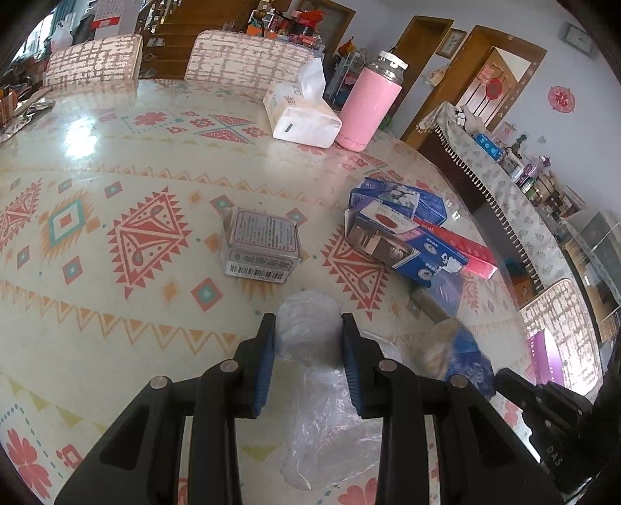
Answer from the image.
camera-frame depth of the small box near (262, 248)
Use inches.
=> 5.8 in.
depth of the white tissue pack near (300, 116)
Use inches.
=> 11.2 in.
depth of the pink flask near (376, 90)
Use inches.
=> 11.2 in.
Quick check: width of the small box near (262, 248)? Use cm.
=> 5.0 cm.
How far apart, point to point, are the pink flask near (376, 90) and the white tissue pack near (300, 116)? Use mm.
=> 128 mm.
